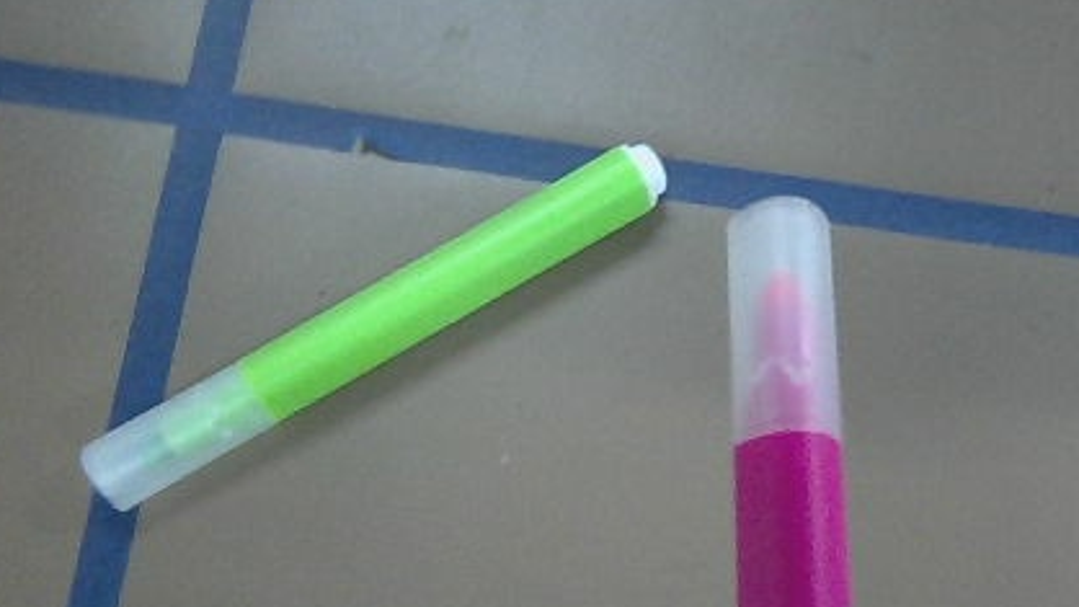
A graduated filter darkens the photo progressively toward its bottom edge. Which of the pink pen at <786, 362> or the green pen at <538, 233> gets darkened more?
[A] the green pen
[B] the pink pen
B
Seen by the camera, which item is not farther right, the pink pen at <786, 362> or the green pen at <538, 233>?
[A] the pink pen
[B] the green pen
B
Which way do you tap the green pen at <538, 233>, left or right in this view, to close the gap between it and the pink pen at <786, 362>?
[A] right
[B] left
A
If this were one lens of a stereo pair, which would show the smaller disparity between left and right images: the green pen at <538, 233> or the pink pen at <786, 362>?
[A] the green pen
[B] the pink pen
A
